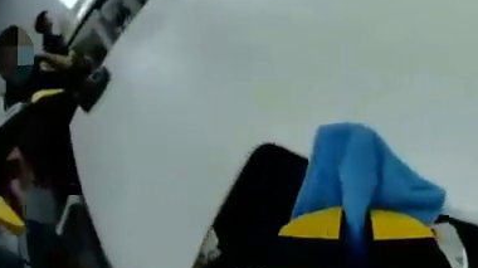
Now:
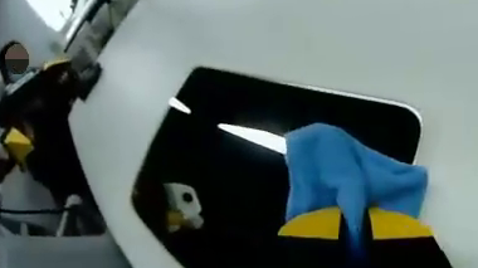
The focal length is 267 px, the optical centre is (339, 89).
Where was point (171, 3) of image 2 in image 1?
[202, 6]
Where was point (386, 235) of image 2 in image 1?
on the gripper
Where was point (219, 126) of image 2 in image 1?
hidden
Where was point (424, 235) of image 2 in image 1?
on the gripper
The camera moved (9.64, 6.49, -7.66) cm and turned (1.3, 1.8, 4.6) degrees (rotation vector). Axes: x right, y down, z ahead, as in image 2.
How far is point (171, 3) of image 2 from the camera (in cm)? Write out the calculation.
In image 1: (202, 6)
Lens distortion: too large to triangulate
Depth by eye ≈ 39.5 cm
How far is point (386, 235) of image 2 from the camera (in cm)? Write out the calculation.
In image 1: it moves with the camera, so can't triangulate
Depth by eye ≈ 8.2 cm
